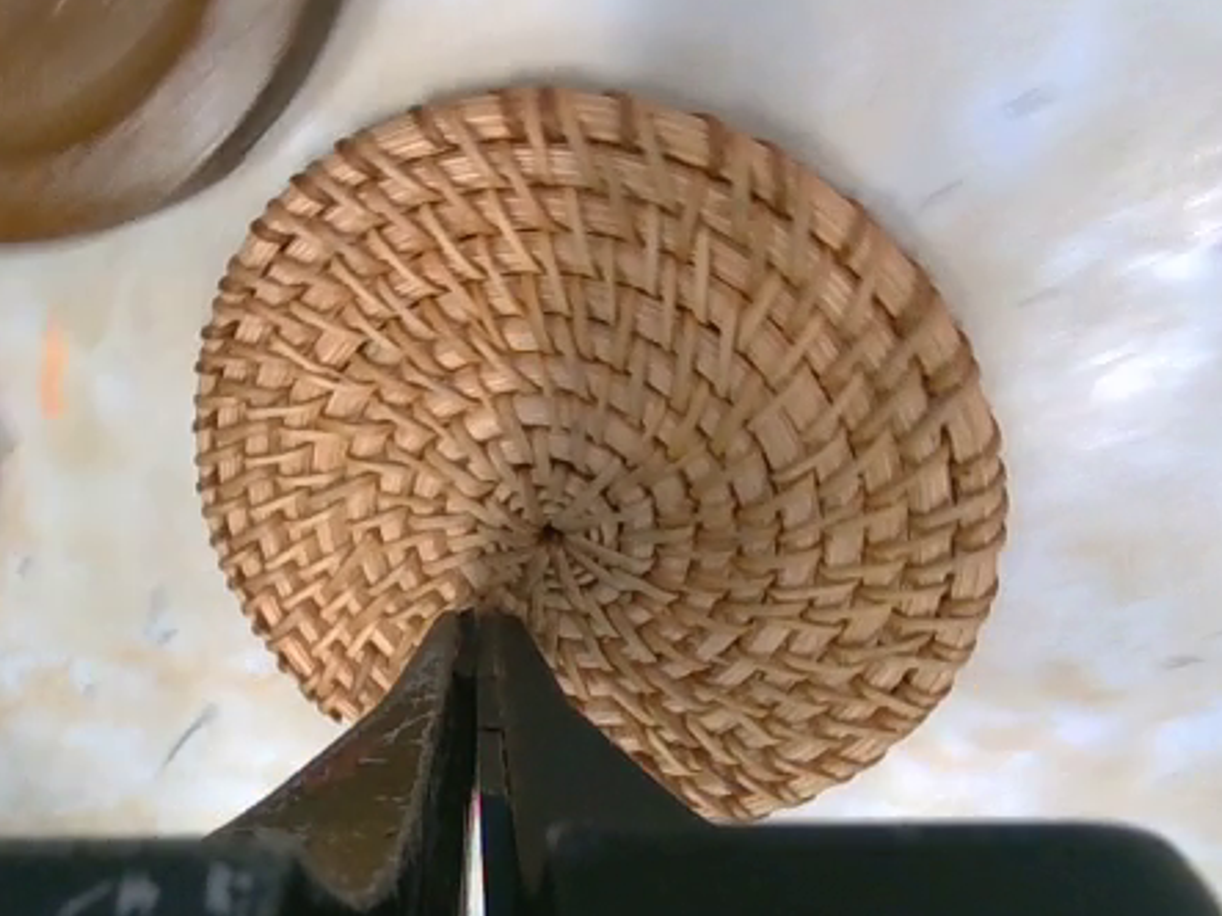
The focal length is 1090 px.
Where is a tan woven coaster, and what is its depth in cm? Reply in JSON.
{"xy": [569, 360], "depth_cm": 12.8}
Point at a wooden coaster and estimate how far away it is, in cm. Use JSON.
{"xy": [17, 20], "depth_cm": 12.7}
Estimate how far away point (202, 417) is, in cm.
14.7
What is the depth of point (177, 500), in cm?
16.3
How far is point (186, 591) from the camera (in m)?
0.172
